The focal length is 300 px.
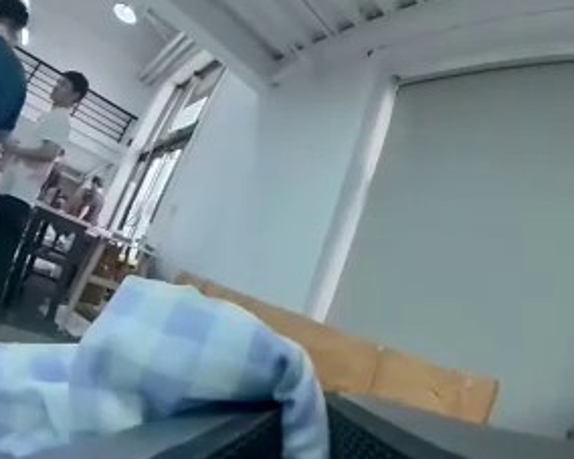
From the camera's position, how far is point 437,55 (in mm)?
1587

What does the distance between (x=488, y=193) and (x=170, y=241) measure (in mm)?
2461

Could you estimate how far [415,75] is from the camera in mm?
1732

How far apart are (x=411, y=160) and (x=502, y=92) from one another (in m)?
0.629

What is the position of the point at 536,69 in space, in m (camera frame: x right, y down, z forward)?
(1.312, -0.865, 1.235)

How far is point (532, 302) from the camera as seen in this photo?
0.936 metres

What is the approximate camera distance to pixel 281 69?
7.754ft

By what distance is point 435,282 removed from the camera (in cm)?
121.7

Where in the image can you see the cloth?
(142, 366)

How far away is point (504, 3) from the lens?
1168 millimetres

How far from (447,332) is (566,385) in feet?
1.611

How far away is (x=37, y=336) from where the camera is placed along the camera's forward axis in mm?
1535

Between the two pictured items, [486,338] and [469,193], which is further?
[469,193]

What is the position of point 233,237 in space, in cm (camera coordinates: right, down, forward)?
(-36.0, 5.4, 203.2)

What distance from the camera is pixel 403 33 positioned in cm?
163.2

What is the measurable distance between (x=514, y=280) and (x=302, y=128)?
5.089 ft

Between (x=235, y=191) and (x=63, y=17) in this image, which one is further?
(x=63, y=17)

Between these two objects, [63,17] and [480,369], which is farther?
[63,17]
